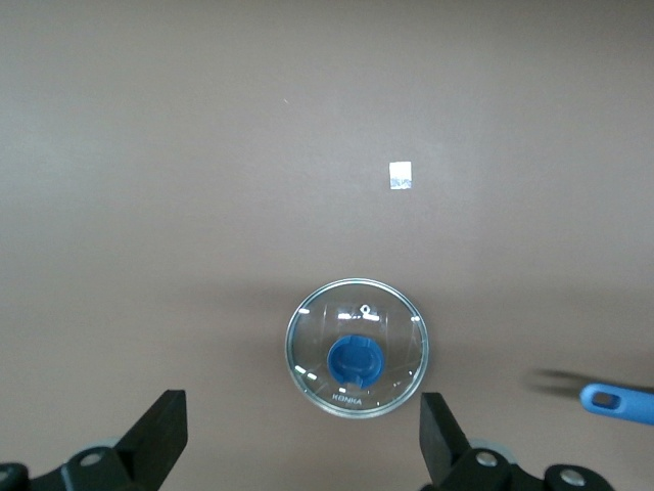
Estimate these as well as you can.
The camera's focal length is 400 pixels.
how far between the point at column 239, row 381 and the point at column 378, row 173
Report lengths in cm. Answer in JSON. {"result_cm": 30.5}
Quick one: depth of the point at column 160, row 462? Report lengths in cm. Answer in JSON. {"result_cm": 12.7}
How far would I have to move to get from the point at column 76, row 433 to the lid @ column 318, row 358 in a straight line? Report lengths in cm. Answer in JSON. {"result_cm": 33.6}
